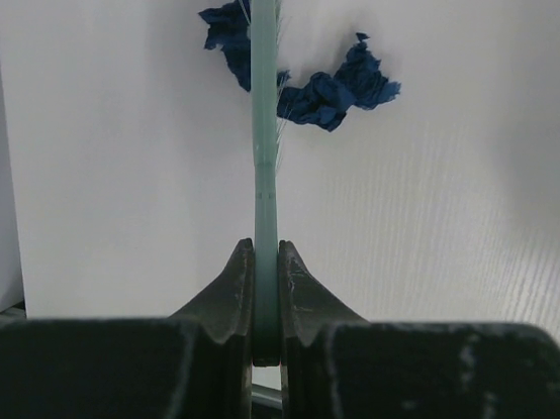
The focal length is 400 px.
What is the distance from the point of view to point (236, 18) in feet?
0.888

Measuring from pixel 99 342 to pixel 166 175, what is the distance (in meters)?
0.317

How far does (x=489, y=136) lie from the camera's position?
0.266 meters

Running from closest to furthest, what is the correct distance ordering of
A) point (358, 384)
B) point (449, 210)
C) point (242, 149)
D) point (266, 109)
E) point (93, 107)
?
point (358, 384) → point (266, 109) → point (449, 210) → point (242, 149) → point (93, 107)

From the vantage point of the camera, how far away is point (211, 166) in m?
0.324

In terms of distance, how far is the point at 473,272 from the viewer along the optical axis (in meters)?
0.289

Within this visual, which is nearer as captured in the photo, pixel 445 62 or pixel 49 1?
pixel 445 62

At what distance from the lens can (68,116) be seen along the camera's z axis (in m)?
0.350

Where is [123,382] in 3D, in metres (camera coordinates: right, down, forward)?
(-0.013, 0.014, 0.032)

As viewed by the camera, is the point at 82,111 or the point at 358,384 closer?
the point at 358,384

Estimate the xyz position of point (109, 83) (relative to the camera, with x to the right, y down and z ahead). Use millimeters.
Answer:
(-145, -107, 331)

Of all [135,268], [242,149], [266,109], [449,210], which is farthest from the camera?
[135,268]

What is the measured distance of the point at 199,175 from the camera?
0.329 m

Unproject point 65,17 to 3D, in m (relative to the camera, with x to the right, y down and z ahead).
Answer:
(-0.183, -0.163, 0.328)

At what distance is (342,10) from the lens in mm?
271

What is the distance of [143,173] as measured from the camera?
0.342 m

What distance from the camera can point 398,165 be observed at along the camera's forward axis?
11.24 inches

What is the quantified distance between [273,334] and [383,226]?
20.4 cm

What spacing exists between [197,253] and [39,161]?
180 millimetres

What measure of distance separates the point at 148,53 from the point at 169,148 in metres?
0.079

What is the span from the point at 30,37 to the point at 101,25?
0.249 ft

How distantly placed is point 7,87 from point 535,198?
450 mm
